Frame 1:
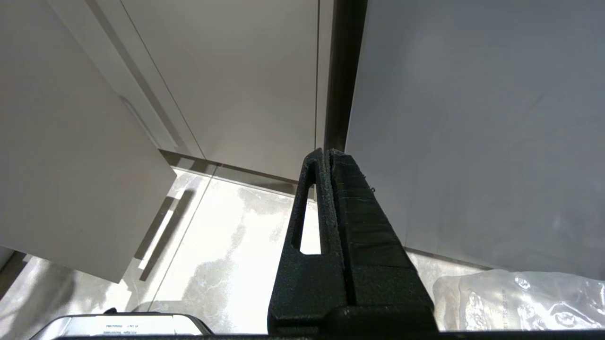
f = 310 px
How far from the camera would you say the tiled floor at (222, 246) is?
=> About 84.2 centimetres.
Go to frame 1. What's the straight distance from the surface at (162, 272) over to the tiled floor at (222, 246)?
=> About 16.9 centimetres.
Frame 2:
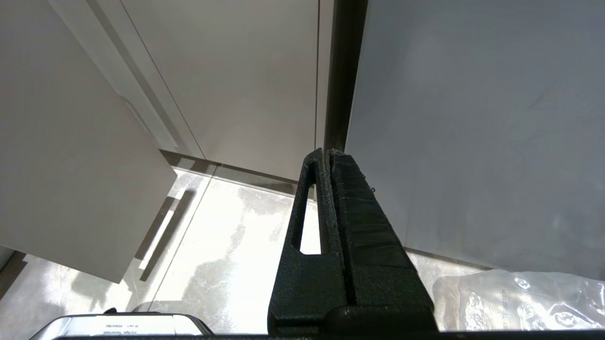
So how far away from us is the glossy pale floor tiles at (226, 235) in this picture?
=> About 85.6 centimetres.
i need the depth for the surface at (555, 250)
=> About 56.6 centimetres.
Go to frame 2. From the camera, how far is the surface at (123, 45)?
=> About 55.5 centimetres.
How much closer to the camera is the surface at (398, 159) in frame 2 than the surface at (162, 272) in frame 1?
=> 32.8 centimetres.
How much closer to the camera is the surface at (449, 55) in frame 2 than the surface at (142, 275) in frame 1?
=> 50.9 centimetres.
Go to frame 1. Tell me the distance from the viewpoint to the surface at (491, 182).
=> About 45.8 centimetres.
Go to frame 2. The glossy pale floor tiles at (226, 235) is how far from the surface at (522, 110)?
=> About 73.7 centimetres.
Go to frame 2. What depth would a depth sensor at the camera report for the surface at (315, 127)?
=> About 63.4 centimetres.
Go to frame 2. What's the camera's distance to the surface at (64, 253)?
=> About 59.8 centimetres.
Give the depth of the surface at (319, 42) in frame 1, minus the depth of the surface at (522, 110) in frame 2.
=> 11.7 centimetres.
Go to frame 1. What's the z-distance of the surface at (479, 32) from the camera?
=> About 27.8 centimetres.
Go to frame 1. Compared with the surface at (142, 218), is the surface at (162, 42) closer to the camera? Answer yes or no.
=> Yes.
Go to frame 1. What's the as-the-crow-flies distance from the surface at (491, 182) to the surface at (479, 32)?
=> About 26.1 centimetres.
